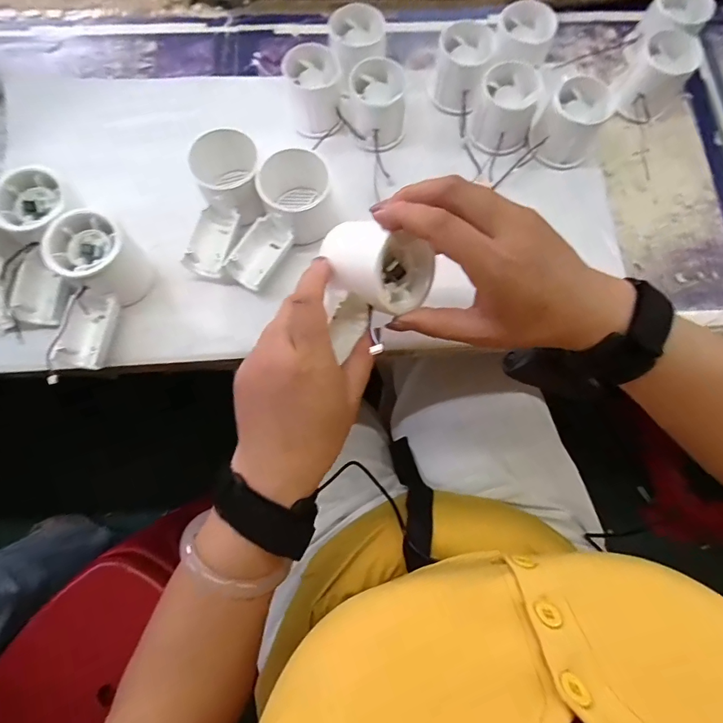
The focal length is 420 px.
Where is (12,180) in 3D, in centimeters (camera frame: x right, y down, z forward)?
(-26.9, -13.9, 31.9)

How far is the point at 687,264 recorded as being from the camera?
0.371 metres

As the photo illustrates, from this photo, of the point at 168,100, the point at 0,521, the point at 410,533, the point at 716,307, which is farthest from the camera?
the point at 0,521

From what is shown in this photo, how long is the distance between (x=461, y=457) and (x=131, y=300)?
344 mm

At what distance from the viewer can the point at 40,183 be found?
32.6cm

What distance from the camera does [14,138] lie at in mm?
387

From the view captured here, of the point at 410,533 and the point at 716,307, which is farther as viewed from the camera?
the point at 716,307

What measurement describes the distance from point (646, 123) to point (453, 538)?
41.4 cm

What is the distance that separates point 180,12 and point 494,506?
1.956 feet

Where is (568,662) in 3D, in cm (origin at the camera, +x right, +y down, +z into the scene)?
(9.1, 13.3, 18.4)

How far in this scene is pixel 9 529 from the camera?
112.9 centimetres

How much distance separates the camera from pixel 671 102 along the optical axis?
1.323ft

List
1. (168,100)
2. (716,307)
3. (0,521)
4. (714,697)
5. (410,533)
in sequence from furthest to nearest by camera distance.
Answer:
(0,521), (168,100), (716,307), (410,533), (714,697)

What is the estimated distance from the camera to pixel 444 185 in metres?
0.227

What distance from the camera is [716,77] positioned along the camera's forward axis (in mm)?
424

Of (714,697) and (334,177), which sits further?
(334,177)

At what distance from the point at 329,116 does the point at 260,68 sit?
0.333 feet

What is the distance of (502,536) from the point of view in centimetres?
35.2

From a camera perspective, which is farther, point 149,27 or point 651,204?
point 149,27

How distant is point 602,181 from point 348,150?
0.234 m

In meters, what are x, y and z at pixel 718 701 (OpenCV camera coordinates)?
(0.144, 0.137, 0.167)

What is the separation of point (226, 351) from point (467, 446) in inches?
10.18

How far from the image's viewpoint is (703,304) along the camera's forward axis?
362mm
